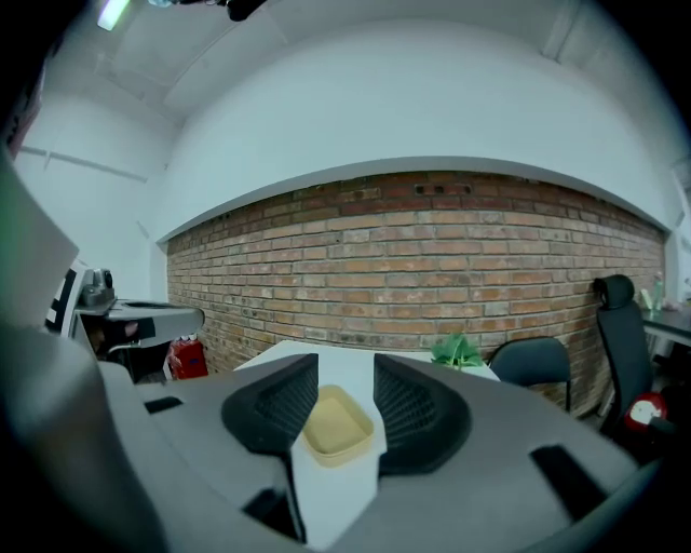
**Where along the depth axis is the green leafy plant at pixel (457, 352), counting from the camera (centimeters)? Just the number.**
40.6

